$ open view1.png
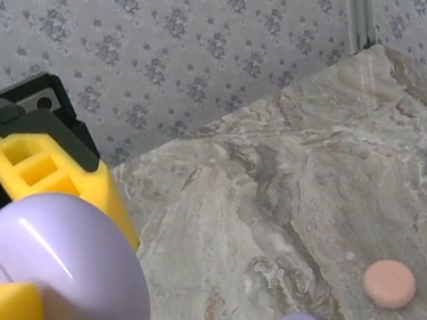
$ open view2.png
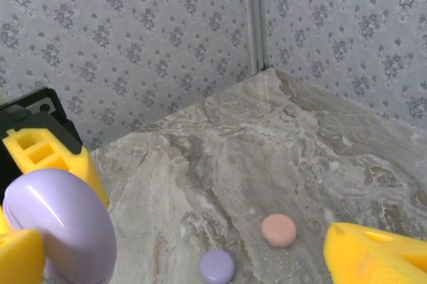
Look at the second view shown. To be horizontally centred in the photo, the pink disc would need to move left.
